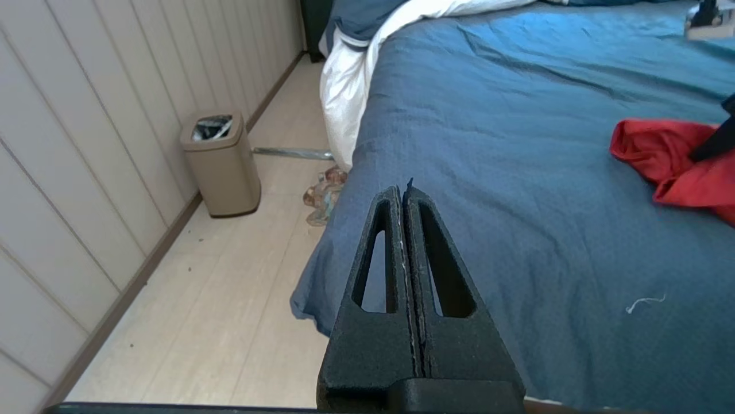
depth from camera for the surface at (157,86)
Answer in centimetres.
93.1 cm.
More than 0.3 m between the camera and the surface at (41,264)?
yes
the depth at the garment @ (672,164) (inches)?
Its depth is about 14.6 in.
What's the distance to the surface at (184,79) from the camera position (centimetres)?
I'd say 103.8 cm.
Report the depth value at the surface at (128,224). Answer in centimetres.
It's about 86.1 cm away.
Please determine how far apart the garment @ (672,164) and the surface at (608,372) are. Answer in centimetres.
~21.5 cm
